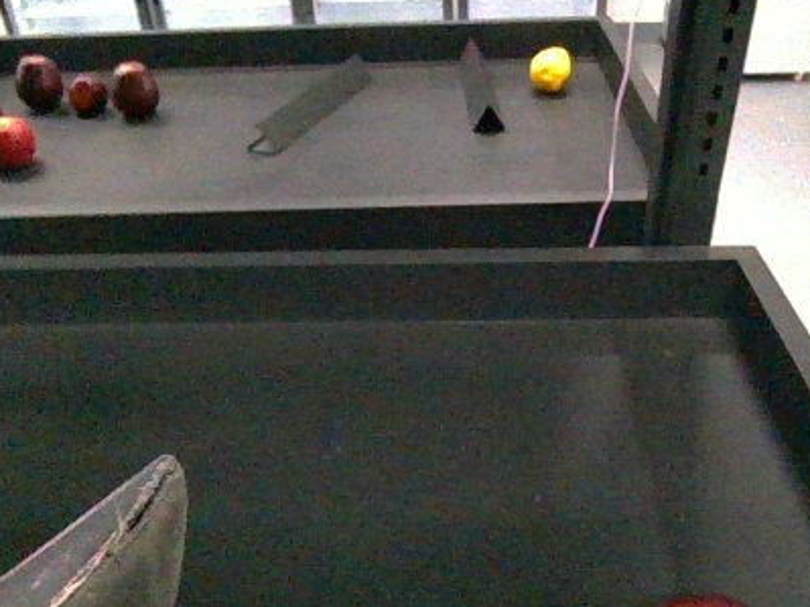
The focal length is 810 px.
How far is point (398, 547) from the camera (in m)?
0.59
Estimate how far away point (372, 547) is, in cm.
59.1
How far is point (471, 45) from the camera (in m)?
1.49
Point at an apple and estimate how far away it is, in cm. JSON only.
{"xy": [7, 139], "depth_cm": 116.8}
